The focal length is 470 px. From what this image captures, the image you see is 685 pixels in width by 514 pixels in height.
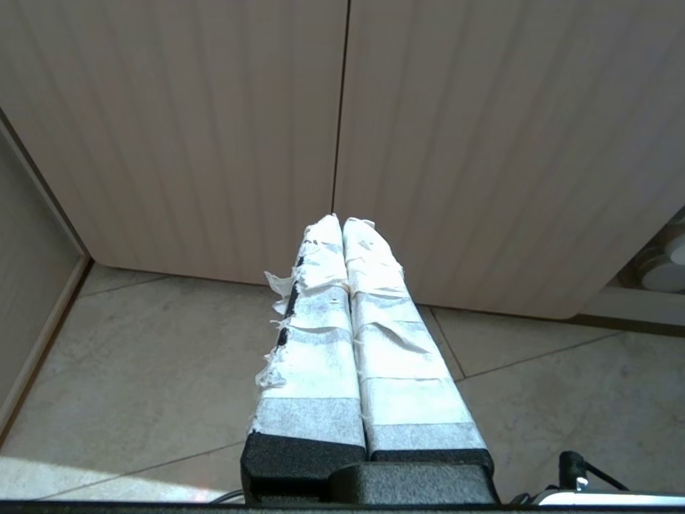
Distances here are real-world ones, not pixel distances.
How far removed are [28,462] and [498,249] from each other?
0.782 metres

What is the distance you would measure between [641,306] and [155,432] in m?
0.835

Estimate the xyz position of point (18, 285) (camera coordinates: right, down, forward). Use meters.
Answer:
(-0.515, 0.045, 0.695)

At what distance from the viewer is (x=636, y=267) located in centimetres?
85.3

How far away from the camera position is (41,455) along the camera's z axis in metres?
0.680

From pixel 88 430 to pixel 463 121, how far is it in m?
0.711

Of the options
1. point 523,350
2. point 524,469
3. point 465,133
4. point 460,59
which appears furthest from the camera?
point 523,350

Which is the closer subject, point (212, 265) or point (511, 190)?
point (511, 190)

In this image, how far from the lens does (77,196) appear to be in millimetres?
683

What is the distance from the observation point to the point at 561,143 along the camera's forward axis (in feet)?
1.777

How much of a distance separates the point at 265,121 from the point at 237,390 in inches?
17.81

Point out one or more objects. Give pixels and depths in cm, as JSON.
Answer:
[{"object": "tiled floor", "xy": [167, 372], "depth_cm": 77.9}]

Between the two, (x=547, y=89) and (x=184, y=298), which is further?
(x=184, y=298)

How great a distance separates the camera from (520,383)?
823mm

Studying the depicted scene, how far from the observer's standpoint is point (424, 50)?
46.4cm

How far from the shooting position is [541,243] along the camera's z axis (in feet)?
2.246

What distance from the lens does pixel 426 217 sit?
0.663 m

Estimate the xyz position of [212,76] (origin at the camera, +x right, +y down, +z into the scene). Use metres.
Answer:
(-0.143, -0.197, 0.500)
